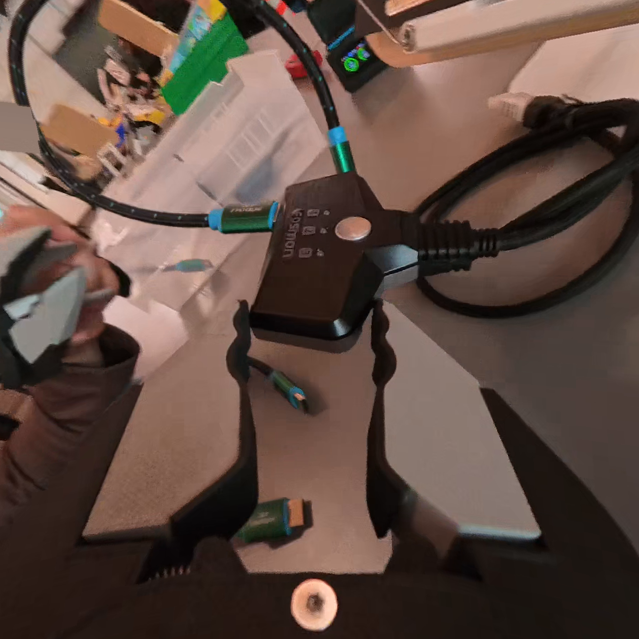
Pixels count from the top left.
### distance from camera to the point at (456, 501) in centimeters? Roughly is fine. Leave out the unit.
7

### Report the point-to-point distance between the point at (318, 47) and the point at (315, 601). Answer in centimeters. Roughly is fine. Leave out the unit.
81

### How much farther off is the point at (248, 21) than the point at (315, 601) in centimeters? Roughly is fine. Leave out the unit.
288

